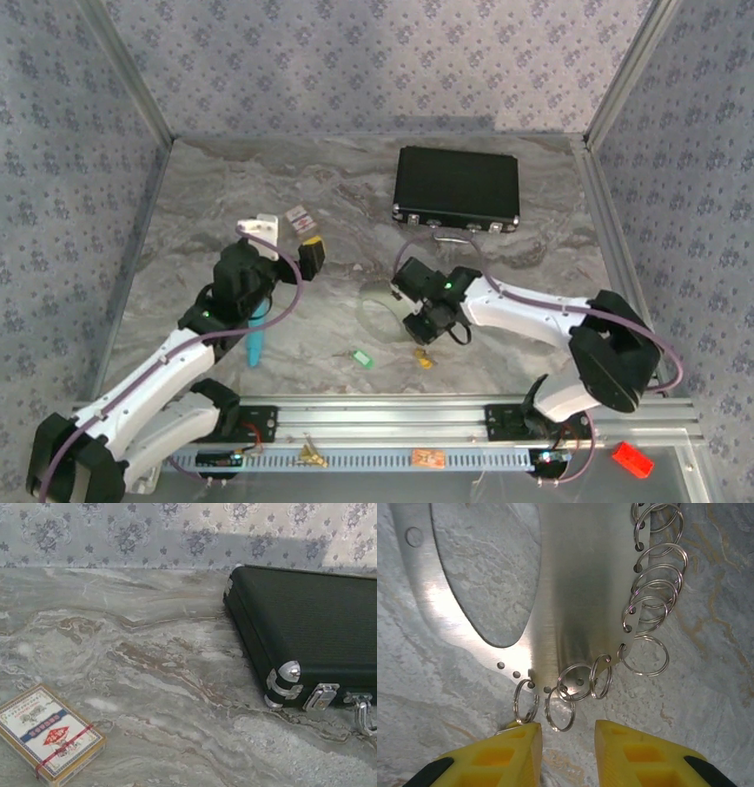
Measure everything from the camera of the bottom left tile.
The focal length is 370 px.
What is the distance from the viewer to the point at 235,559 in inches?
25.38

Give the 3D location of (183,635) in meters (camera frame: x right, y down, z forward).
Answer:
(-0.007, -0.012, 0.466)

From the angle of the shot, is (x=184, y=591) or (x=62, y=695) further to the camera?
(x=184, y=591)

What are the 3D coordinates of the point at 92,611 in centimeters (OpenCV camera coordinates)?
(-12.2, -4.3, 46.4)

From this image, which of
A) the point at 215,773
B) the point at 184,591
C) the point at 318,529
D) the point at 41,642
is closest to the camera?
the point at 215,773

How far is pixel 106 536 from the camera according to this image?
1.785 ft

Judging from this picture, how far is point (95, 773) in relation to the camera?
301 millimetres

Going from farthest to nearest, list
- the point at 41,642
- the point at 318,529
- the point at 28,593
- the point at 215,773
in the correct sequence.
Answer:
1. the point at 318,529
2. the point at 28,593
3. the point at 41,642
4. the point at 215,773

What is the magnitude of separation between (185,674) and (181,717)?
0.203 ft

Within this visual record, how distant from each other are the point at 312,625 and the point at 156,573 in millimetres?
250

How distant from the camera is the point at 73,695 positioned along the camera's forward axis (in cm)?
35.8

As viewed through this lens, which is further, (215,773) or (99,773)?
(215,773)

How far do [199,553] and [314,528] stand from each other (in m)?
0.212

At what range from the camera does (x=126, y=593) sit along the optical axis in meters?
0.507

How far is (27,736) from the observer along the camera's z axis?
0.294 m

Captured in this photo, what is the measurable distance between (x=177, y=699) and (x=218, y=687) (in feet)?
0.174

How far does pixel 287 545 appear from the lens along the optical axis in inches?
26.07

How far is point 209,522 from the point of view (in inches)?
22.96

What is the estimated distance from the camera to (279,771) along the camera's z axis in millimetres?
342

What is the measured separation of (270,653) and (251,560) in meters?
0.313

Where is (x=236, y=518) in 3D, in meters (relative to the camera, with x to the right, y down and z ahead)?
(0.076, -0.199, 0.595)

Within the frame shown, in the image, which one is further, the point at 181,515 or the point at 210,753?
the point at 181,515

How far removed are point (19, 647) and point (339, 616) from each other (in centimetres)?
37.2
